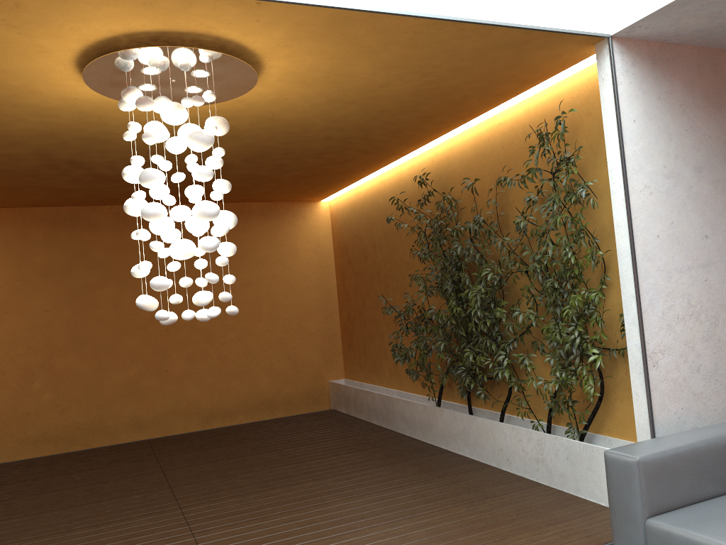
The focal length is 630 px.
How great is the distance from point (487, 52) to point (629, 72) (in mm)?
888

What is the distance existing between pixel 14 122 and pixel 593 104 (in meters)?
4.09

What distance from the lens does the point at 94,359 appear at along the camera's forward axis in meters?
7.82

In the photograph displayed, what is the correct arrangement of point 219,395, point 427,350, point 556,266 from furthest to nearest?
point 219,395, point 427,350, point 556,266

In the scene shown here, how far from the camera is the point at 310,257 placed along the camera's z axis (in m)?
9.04

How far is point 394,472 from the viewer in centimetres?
541

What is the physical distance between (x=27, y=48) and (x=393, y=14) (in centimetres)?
194

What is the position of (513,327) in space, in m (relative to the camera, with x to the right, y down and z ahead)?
(1.16, 0.42, 4.84)

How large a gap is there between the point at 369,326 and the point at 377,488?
10.9ft

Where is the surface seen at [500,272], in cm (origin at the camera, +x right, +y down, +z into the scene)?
(105, 0, 480)

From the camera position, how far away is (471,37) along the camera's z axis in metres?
3.70

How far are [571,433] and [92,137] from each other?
4.32 m

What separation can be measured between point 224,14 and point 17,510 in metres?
4.53

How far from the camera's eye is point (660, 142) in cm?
399

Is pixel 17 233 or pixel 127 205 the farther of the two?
pixel 17 233

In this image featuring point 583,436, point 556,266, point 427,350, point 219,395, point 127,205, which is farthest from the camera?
point 219,395

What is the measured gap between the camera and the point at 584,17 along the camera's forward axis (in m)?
3.81

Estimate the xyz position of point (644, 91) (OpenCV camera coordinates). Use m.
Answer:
(1.78, -1.14, 3.97)

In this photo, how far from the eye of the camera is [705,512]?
294 centimetres

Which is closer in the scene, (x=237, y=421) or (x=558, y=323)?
(x=558, y=323)

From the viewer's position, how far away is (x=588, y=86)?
4410 mm

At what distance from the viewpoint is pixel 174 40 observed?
11.1 feet
